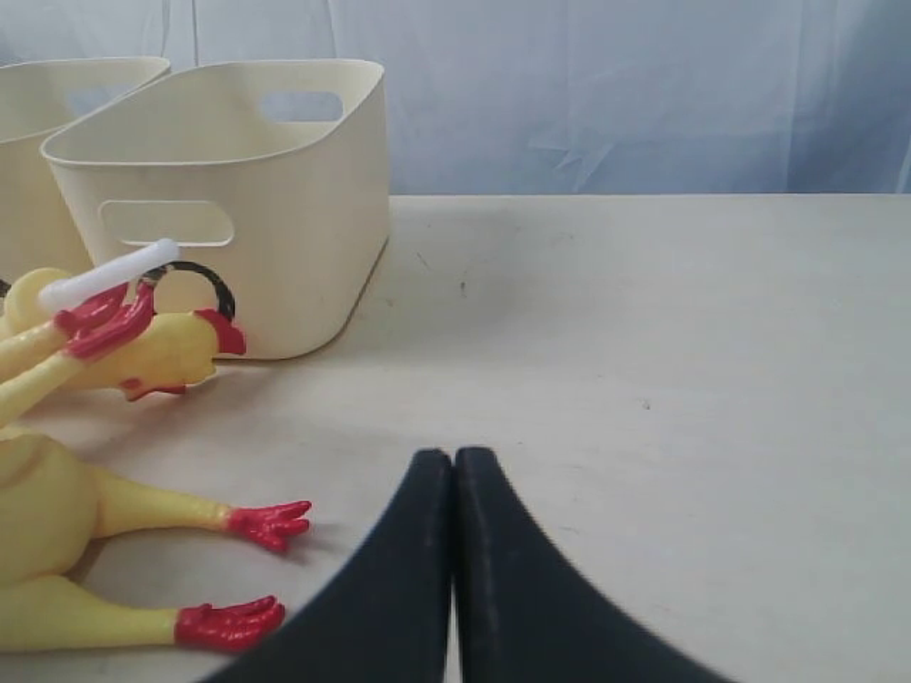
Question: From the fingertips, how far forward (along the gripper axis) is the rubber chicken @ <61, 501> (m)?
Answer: 0.161 meters in the pointing direction.

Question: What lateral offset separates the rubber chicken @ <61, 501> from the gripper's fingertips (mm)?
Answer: It's 168 millimeters to the left.

